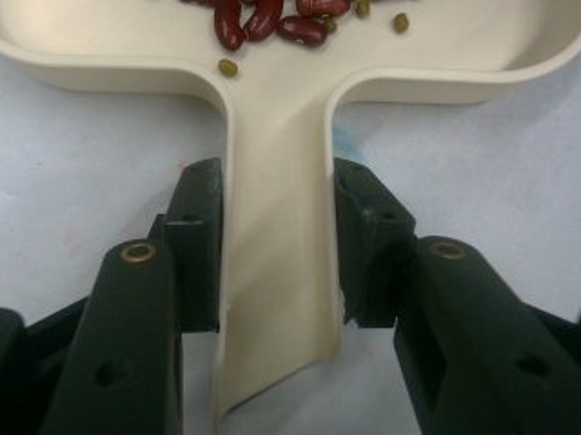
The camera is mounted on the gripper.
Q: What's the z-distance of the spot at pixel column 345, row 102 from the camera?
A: about 0.109 m
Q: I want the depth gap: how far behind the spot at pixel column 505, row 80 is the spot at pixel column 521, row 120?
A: about 0.027 m
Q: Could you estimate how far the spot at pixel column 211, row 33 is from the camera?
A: about 0.109 m
